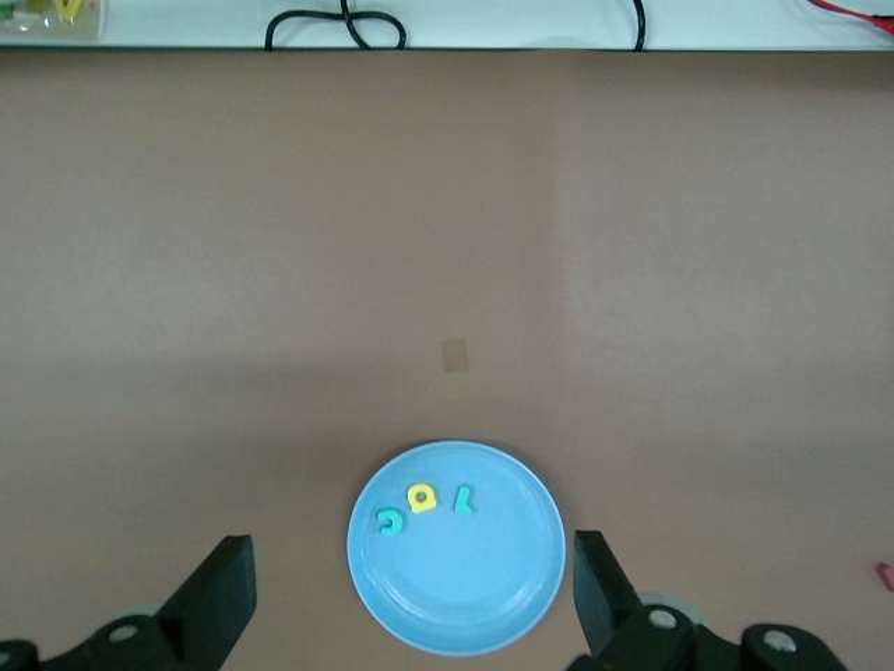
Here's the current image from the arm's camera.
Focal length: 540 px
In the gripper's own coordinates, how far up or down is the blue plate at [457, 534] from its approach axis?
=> It's 0.148m down.
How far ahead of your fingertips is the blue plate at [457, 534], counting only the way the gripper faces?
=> Approximately 0.331m.
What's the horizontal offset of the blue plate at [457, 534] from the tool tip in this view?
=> Around 0.015m right.
